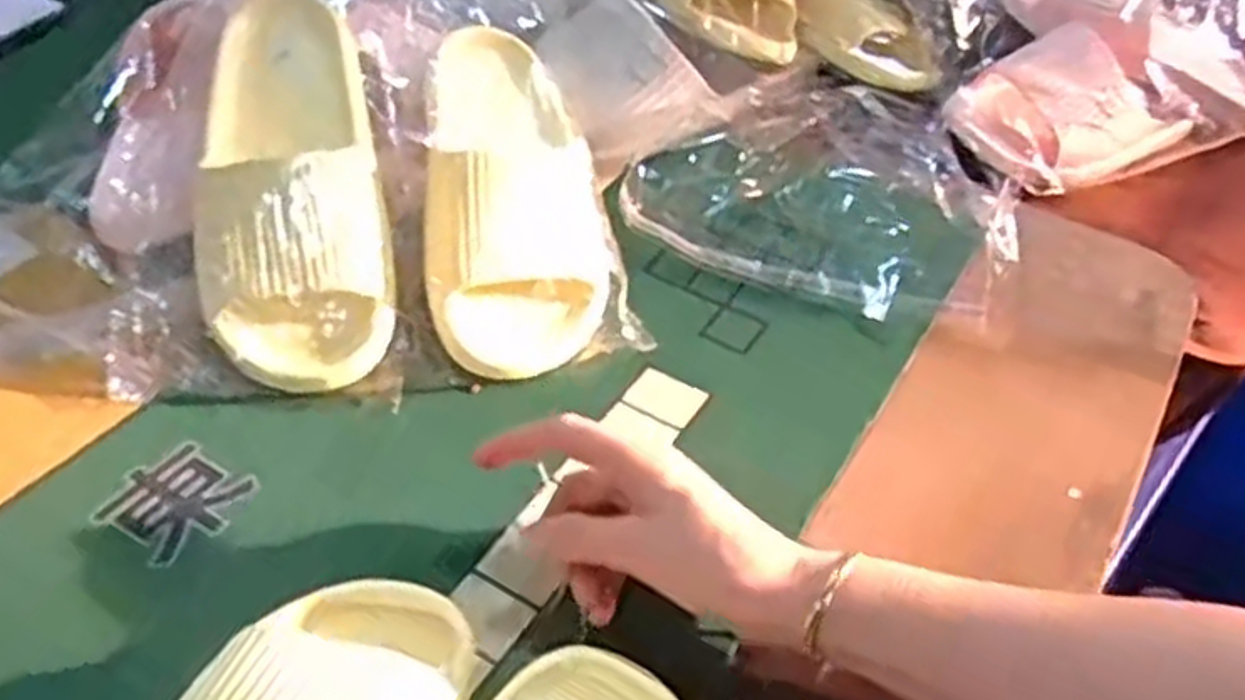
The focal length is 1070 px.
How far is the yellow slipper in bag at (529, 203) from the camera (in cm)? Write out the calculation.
Opposite edges: (503, 29), (503, 381)
True size ≈ 20.5 cm
Apparent size = 381 − 29 = 352 px
Distance = focal length × true size ÷ apparent size = 1070 × 20.5 ÷ 352 = 62.3 cm
